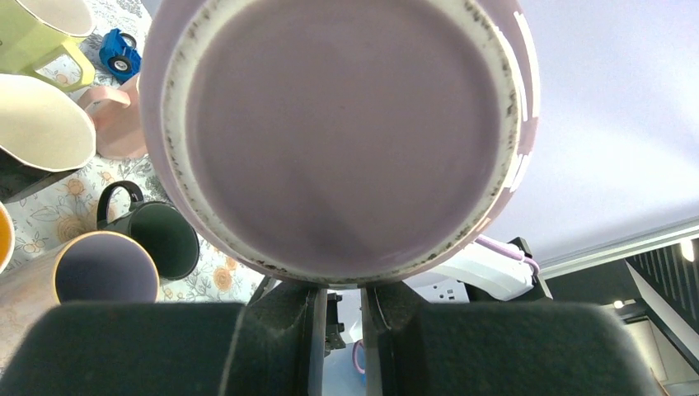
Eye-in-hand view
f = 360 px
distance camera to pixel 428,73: 3 inches
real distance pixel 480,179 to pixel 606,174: 31 inches
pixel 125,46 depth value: 20 inches
